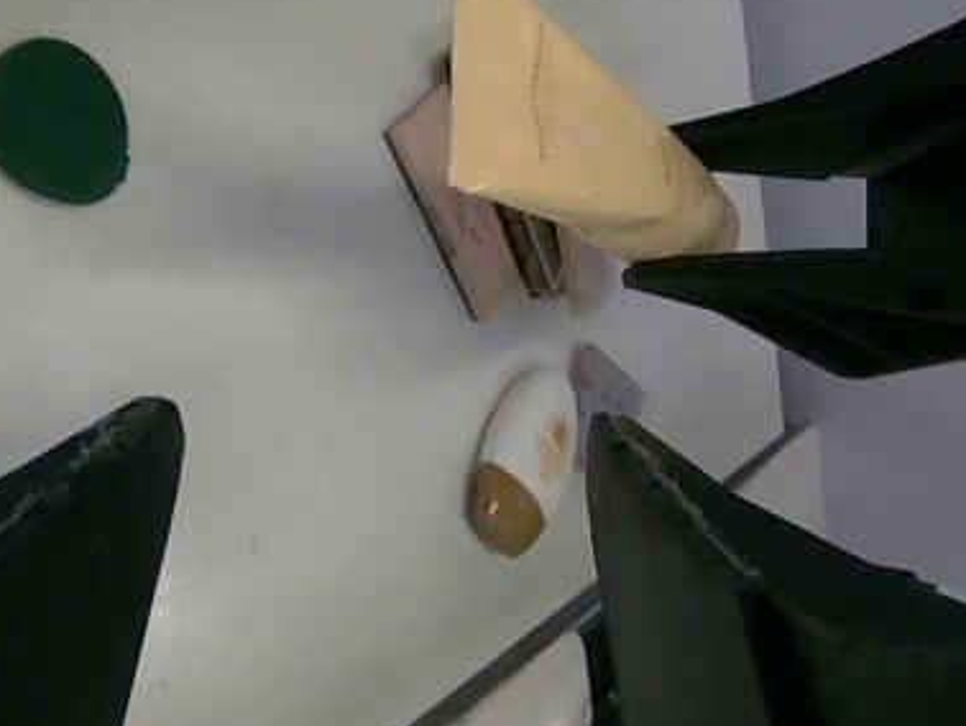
For this frame, decide whether the end effector is aligned with the beige tube @ <555, 141> to within 0.89 in. Reply YES or NO.
NO
how far do I still have to push forward to be even with the beige tube @ <555, 141>
A rough figure will do.
Estimated 3 in.
